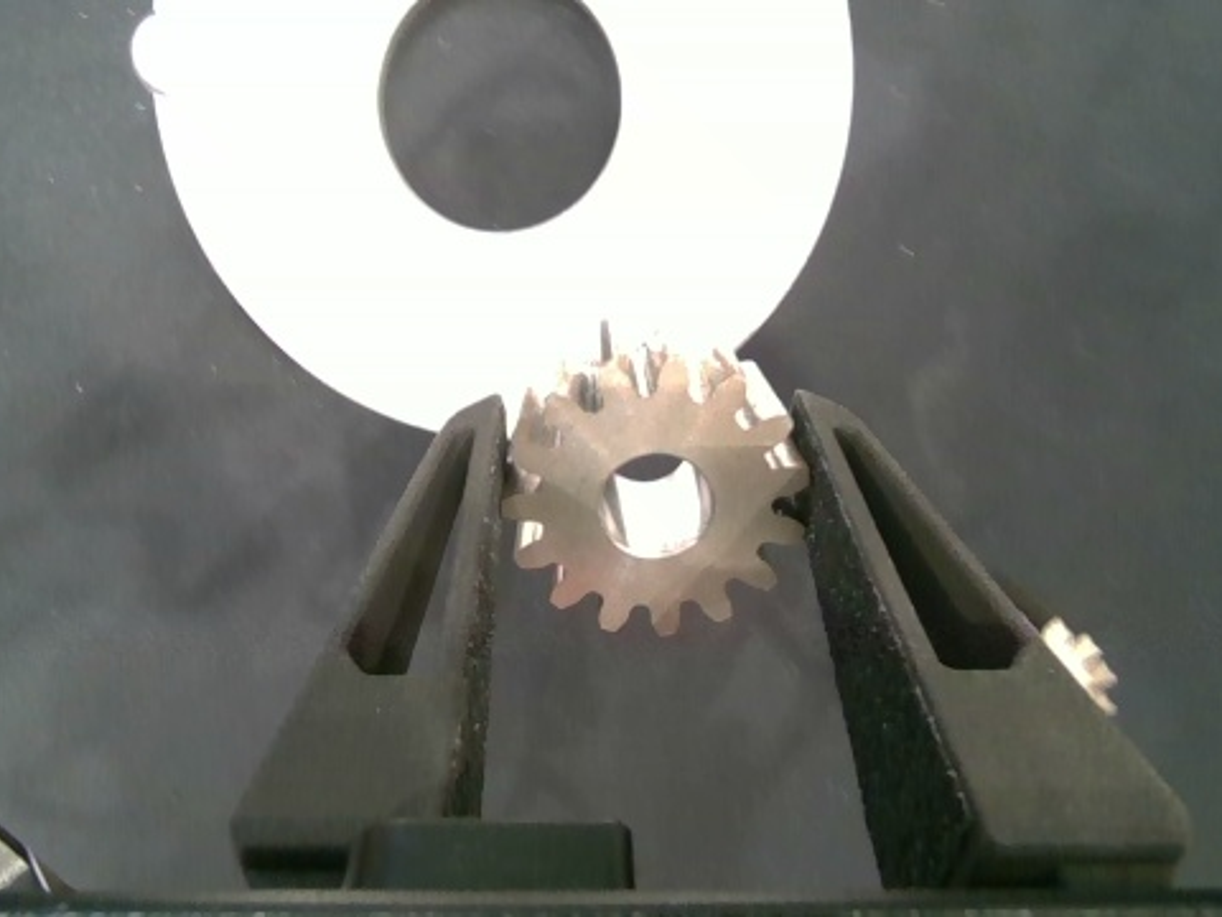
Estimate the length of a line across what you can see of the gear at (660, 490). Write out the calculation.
True size: about 3.4 cm
Edge pixels: (520, 478), (776, 501)
Size in the image = sqrt((776 - 520)^2 + (501 - 478)^2) = 257 px
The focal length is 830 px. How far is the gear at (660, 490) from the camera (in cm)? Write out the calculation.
Depth = focal length * true size / size in the image = 830 * 3.4 / 257 = 11.0 cm
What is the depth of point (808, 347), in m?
0.185
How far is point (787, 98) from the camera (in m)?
0.166
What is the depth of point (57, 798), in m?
0.224
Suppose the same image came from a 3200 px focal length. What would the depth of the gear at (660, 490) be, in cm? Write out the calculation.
Depth = focal length * true size / size in the image = 3200 * 3.4 / 257 = 42.3 cm
